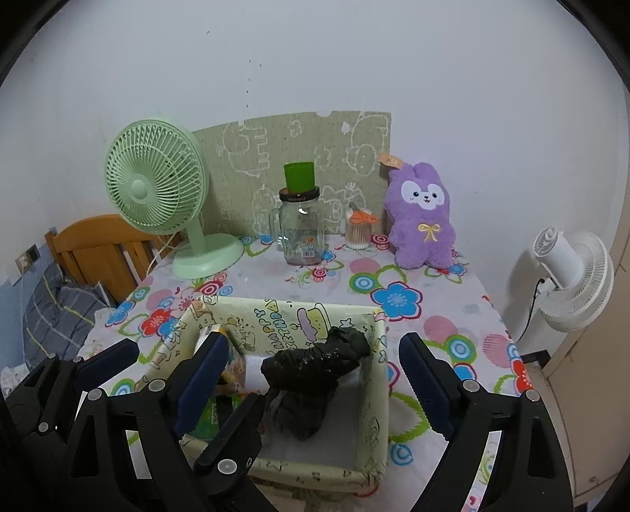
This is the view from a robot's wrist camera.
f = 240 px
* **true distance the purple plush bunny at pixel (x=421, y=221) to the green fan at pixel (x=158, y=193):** 45.1 centimeters
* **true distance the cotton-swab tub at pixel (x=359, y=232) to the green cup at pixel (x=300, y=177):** 17.0 centimeters
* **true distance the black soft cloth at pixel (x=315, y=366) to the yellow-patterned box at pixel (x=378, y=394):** 5.6 centimeters
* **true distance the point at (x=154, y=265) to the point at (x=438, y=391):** 82.9 centimeters
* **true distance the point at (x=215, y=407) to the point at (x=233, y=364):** 5.3 centimeters
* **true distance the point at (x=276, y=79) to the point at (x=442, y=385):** 55.2 centimeters
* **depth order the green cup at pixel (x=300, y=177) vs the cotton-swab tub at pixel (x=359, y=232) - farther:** the cotton-swab tub
